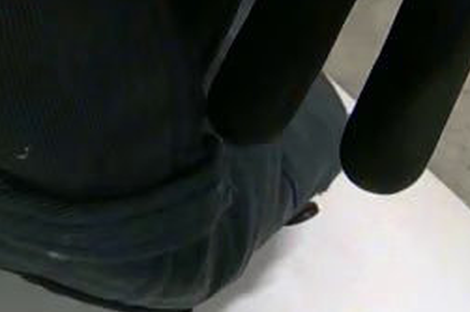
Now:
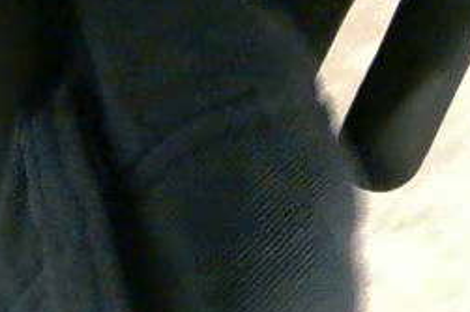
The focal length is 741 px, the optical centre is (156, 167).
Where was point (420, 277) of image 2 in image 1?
out of view
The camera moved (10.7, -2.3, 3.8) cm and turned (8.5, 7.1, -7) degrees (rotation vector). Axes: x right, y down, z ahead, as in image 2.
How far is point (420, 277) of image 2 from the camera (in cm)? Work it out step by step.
Match in image 1: out of view, so can't triangulate
Depth by eye ≈ 56.4 cm
